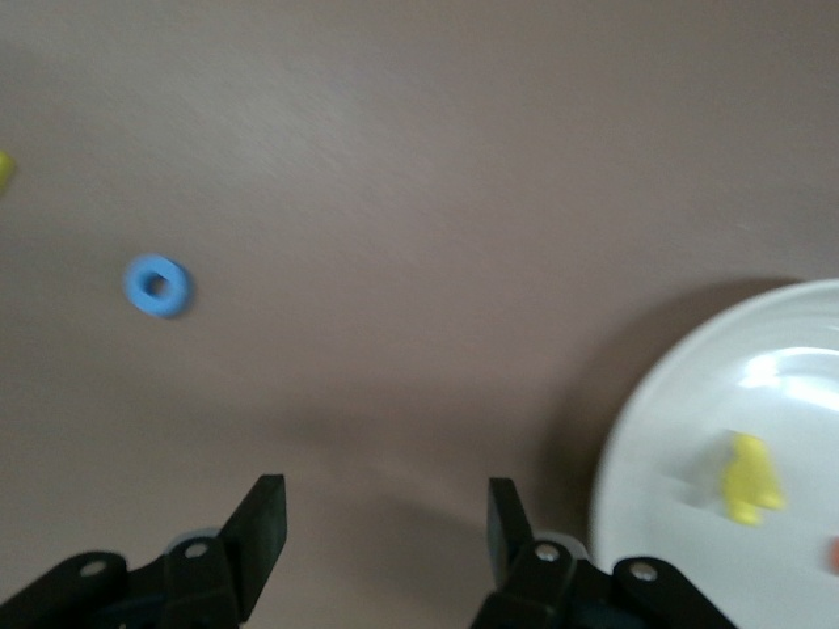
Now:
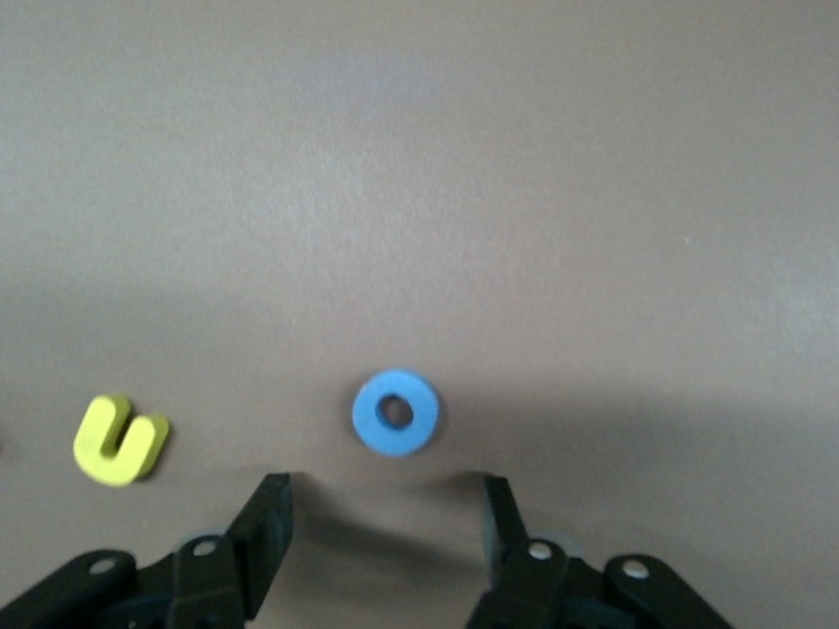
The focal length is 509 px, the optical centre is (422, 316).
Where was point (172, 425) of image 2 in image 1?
[12, 162]
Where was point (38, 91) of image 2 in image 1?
out of view
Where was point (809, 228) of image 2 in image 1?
[474, 79]
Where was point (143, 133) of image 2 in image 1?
out of view
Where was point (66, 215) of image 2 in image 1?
out of view
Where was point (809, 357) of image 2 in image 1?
[462, 168]
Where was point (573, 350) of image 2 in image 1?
[304, 143]
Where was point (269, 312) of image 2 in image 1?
[93, 88]
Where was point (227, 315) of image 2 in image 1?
[61, 86]
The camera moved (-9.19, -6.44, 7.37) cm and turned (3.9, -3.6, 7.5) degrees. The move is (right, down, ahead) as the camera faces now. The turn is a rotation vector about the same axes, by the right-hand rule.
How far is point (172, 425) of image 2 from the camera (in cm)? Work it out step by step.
Match in image 1: (12, 162)
Lens distortion: small
Without the rotation = (12, 162) rotated by (-3.9, 3.6, -7.5) degrees = (54, 254)
Disparity in y = 254 - 425 = -171 px
Pixels from centre = 254 - 316 = -62 px
Depth = (focal length × move down - pixels from centre × move ahead) / disparity = (509 × (-6.44) - (-62) × 7.37) / (-171) = (-3277.96 - (-456.94)) / (-171) = -2821.02 / (-171) = 16.5 cm
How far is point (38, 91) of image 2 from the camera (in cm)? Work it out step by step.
Match in image 1: out of view, so can't triangulate
Depth by eye ≈ 16.6 cm
